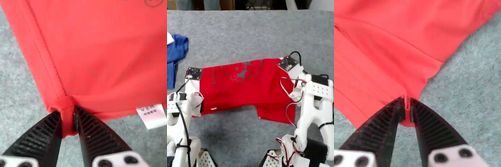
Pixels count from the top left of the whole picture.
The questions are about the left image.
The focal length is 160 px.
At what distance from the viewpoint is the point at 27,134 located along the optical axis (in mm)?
92

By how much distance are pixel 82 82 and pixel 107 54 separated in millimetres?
28

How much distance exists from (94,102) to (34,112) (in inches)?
2.01

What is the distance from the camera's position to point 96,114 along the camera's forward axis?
12.8 centimetres

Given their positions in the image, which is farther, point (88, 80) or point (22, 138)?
point (88, 80)

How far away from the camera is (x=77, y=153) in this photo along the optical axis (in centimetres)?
14.7

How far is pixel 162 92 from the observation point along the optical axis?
0.124 m

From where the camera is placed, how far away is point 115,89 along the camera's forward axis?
0.409 feet

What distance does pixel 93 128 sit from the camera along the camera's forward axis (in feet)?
0.321

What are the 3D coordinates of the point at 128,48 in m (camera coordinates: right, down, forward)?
(0.032, -0.025, 0.119)

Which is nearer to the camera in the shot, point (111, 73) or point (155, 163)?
point (111, 73)

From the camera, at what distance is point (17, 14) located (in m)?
0.113

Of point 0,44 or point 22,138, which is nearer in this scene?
point 22,138

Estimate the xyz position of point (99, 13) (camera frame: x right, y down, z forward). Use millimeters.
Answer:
(11, -48, 112)

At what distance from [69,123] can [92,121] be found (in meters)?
0.020

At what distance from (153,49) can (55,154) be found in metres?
0.096

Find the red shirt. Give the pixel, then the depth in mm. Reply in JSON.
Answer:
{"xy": [110, 51], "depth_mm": 119}

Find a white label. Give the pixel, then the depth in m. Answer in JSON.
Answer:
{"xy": [152, 115], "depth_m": 0.123}

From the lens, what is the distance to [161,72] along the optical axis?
0.122m
